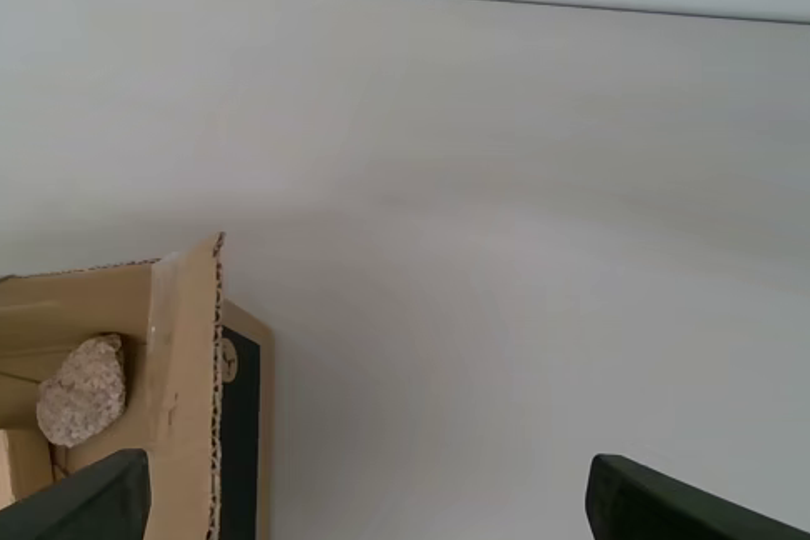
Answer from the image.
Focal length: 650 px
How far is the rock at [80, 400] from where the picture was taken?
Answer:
36.5 centimetres.
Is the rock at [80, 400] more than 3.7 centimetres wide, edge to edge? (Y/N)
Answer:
Y.
